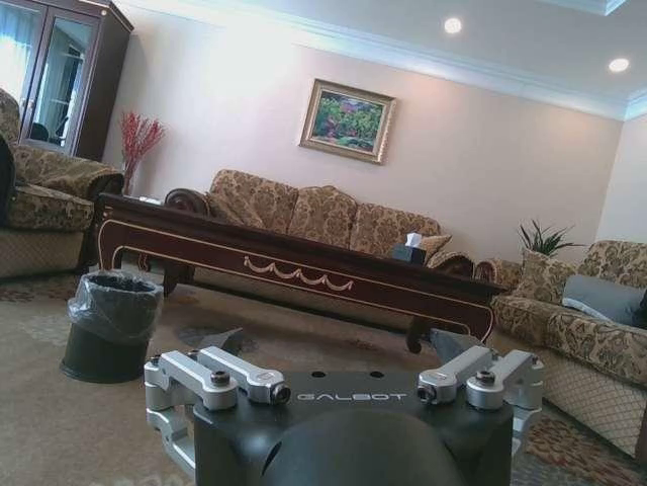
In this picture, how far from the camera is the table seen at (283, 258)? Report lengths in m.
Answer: 1.63
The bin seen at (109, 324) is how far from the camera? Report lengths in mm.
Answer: 1078
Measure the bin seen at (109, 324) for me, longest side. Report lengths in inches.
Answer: 14
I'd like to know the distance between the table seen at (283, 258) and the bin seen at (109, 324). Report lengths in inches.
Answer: 28
